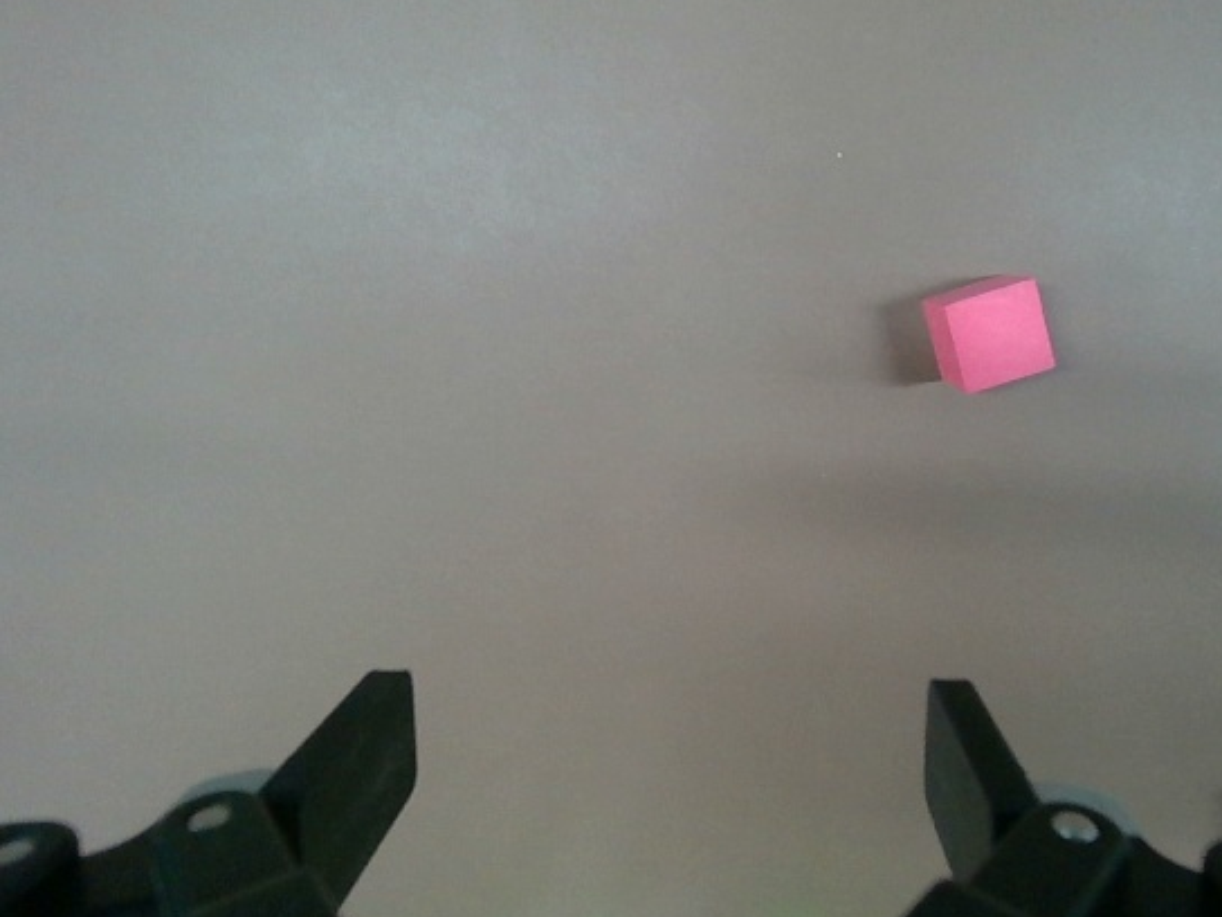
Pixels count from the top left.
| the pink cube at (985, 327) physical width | 0.069 m. |
